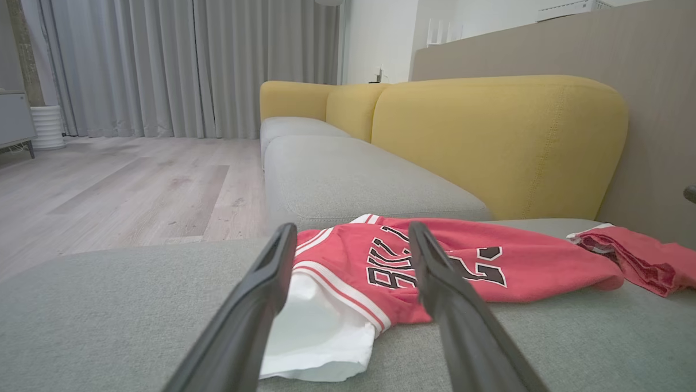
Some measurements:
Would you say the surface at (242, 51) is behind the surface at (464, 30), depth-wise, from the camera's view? yes
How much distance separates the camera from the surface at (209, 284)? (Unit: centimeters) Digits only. 29.7
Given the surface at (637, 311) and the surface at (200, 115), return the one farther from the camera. surface at (200, 115)
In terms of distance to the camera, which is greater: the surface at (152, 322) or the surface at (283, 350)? surface at (152, 322)
